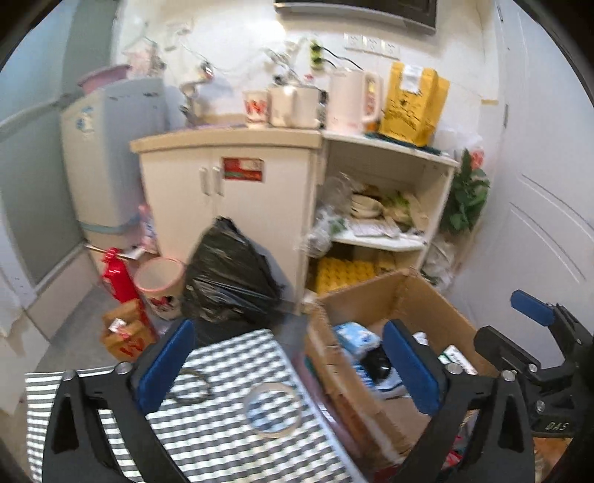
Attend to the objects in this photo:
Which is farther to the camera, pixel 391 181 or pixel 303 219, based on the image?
pixel 391 181

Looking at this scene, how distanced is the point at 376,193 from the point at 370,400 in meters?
0.949

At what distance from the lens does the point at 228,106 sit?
950 mm

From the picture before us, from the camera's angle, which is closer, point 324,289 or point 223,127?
point 223,127

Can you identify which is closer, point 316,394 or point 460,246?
point 316,394

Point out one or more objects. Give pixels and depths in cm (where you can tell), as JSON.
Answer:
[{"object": "thin dark ring", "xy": [191, 385]}, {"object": "clear tape roll", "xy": [273, 409]}, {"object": "checked desk", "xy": [230, 375], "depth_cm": 32.1}]

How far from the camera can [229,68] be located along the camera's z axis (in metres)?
0.824

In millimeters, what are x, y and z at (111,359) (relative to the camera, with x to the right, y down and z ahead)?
(-818, 484, 745)

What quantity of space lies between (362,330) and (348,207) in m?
0.596

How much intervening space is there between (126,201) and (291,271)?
0.807m

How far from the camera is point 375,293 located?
0.393 meters

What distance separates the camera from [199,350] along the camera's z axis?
1.150 feet

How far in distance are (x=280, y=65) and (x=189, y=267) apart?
3.244 ft

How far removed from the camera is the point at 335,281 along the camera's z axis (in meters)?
1.034

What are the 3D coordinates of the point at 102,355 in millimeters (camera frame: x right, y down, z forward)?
(-887, 481, 744)

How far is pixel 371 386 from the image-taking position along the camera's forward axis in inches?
11.75

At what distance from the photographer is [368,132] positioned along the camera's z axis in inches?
28.44

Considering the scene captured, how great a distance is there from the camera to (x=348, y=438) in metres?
0.271
